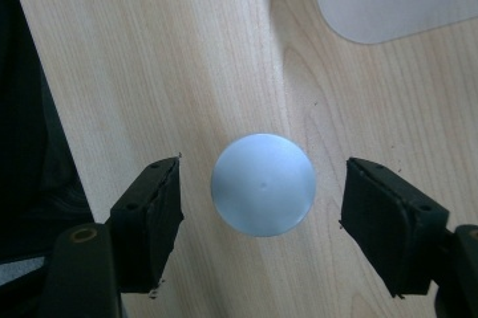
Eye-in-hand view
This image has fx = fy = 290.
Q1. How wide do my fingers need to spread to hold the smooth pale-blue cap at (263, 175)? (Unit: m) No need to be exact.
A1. Roughly 0.04 m.

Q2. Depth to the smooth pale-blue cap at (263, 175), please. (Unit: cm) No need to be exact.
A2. Roughly 11 cm.

